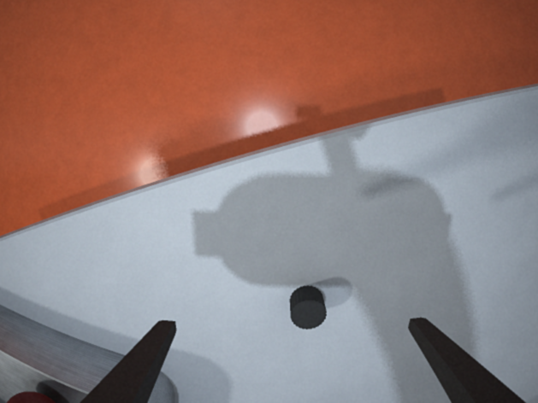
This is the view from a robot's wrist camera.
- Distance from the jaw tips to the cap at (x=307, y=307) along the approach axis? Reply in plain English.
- The approach-axis offset between the TCP and the cap at (x=307, y=307) is 2.4 inches.
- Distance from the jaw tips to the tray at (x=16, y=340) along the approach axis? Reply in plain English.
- The approach-axis offset between the TCP and the tray at (x=16, y=340) is 2.3 inches.
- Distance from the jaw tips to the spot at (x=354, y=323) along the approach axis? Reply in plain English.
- The approach-axis offset between the TCP and the spot at (x=354, y=323) is 3.1 inches.
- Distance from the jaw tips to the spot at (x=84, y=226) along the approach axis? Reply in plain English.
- The approach-axis offset between the TCP and the spot at (x=84, y=226) is 3.2 inches.
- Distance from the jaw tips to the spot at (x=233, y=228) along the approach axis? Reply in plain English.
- The approach-axis offset between the TCP and the spot at (x=233, y=228) is 3.1 inches.
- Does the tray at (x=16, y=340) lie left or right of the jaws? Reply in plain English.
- To line up with the tray at (x=16, y=340), the gripper must shift left.
